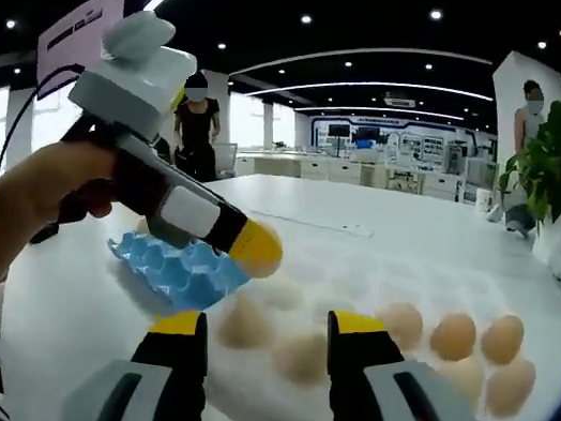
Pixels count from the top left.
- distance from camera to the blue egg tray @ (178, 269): 23.3 cm
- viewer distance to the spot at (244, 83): 520.3 cm
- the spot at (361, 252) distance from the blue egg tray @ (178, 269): 23.1 cm
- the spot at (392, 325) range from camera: 13.7 cm
